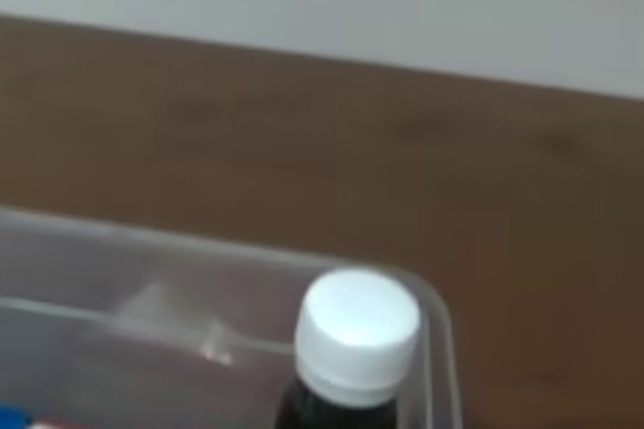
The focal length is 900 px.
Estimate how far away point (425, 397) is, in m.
0.23
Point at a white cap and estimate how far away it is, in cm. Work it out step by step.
Pixel: (361, 309)
Opposite edges: (341, 405), (371, 271)
Apparent size = √((371 - 341)² + (405 - 271)²) = 137 px
Actual size ≈ 3.3 cm
Depth = focal length × actual size / apparent size = 900 × 3.3 / 137 = 21.7 cm
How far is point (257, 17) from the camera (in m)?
0.61
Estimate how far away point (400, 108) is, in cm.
56.3
